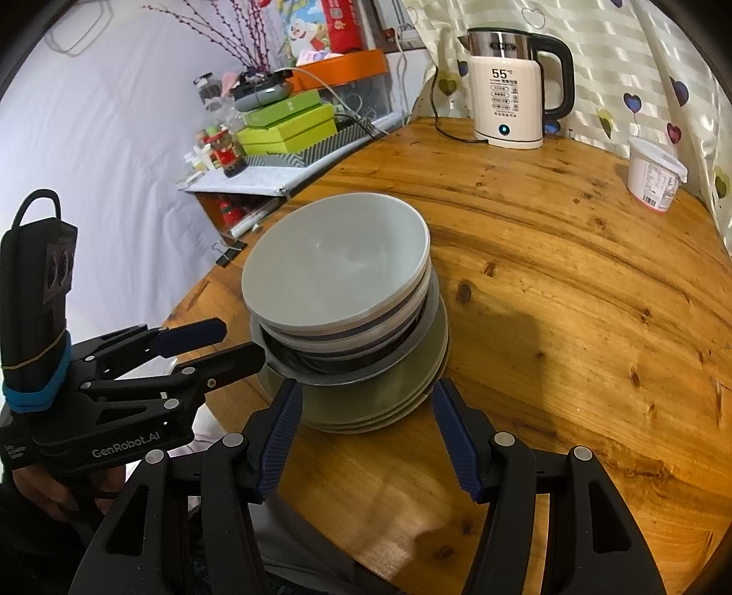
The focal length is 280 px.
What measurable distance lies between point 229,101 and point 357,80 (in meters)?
0.405

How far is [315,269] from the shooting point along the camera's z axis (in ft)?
0.595

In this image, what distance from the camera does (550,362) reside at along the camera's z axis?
6.96 inches

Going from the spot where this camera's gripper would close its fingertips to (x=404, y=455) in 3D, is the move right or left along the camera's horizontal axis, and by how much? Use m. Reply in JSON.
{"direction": "right", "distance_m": 0.025}

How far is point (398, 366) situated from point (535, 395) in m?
0.103

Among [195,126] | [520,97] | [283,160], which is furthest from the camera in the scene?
[195,126]

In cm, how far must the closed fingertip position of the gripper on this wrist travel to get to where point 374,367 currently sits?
1.9

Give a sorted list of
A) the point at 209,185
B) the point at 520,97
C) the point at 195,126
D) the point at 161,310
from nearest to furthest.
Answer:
1. the point at 520,97
2. the point at 209,185
3. the point at 195,126
4. the point at 161,310

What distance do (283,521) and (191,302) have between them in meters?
0.305

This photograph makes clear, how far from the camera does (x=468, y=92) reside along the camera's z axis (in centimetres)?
48.6

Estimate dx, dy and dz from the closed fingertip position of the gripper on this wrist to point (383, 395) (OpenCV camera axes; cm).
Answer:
(1.0, 1.4, 3.4)

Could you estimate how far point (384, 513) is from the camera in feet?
0.479

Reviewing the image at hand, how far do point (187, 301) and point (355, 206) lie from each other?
0.297 m

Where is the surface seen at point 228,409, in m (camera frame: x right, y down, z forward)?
(-0.123, 0.088, 0.221)

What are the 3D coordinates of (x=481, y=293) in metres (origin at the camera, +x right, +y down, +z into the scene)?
(0.101, -0.016, 0.231)

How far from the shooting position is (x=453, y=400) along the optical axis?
0.098 metres

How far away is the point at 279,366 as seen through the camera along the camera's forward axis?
0.520 ft

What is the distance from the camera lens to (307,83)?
55.2cm

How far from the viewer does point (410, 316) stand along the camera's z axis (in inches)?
5.74

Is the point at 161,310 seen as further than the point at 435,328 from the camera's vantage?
Yes

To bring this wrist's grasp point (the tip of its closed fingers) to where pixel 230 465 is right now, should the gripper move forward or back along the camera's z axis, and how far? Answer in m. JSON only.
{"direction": "back", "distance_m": 0.065}

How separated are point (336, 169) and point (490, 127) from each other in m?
0.300

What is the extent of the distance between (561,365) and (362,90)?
77.0cm

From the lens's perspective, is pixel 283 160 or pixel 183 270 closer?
pixel 283 160

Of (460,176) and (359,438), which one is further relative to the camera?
(460,176)

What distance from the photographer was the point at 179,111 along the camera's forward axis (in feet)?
2.254

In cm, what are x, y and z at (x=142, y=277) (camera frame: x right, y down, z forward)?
(-90.1, -13.7, 87.1)
